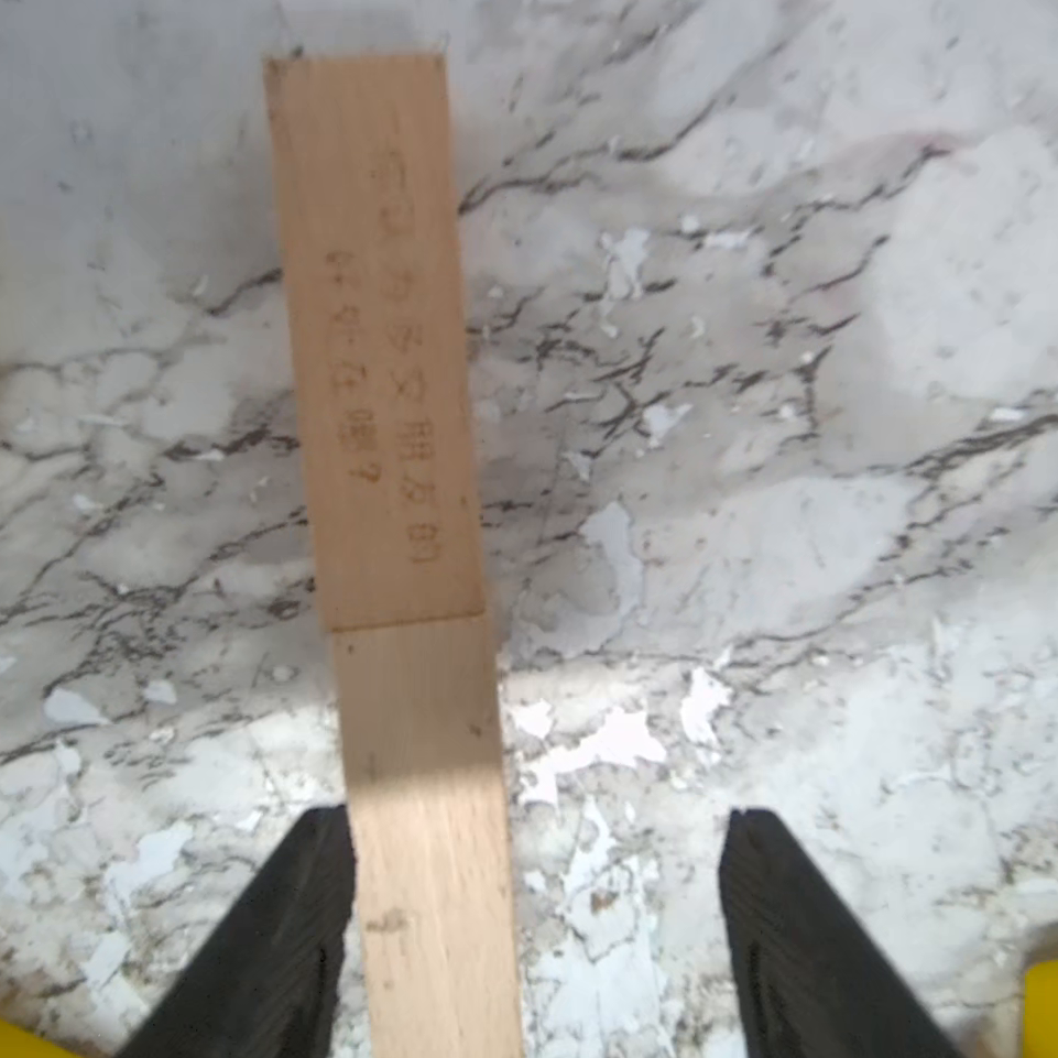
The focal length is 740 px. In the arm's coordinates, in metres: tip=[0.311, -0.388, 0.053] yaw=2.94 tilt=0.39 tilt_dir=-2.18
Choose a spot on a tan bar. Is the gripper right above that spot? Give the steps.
Tan bar: at (433, 836)
Spot straight below the gripper: (511, 767)
Error right in the picture ≈ -0.011 m
Error up in the picture ≈ -0.009 m
Picture right, in the arm's axes = (cos(yaw), sin(yaw)) = (cos(2.94), sin(2.94)) = (-0.980, 0.200)
Picture up, in the arm's axes = (-sin(yaw), cos(yaw)) = (-0.200, -0.980)
Move = error right · picture right + error up · picture up = -0.011 · (-0.980, 0.200) + (-0.009) · (-0.200, -0.980) = (0.013, 0.007) m
Goal = tip + move = (0.311, -0.388) + (0.013, 0.007) = (0.324, -0.381) m
Length of the move = √(0.013² + 0.007²) = 0.015 m
Lined up (within 0.02 m)? 0.015 < 0.02, so yes
